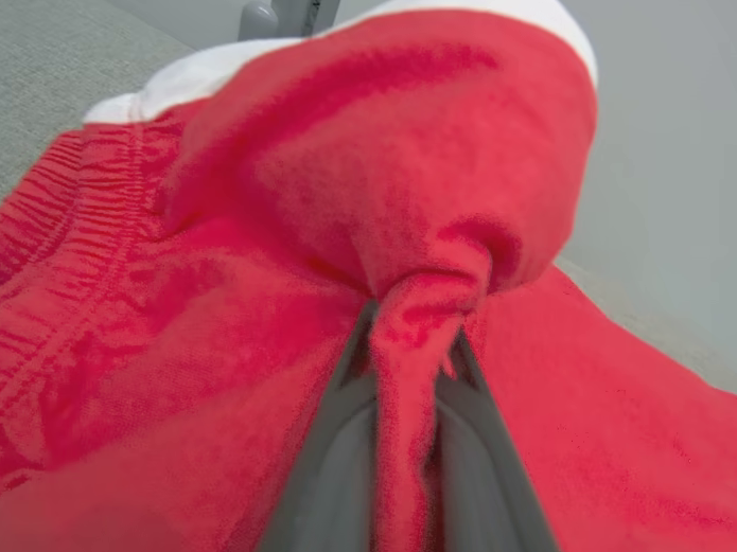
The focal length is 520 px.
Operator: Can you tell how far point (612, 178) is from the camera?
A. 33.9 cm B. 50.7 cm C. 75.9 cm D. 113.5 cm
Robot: B
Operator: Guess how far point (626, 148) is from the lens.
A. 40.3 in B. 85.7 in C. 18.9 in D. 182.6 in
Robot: C
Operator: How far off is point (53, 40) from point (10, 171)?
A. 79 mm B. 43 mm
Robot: A
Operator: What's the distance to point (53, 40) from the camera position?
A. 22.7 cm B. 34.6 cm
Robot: A
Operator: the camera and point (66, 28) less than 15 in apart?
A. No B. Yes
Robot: B
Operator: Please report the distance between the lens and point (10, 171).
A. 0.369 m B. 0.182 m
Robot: B
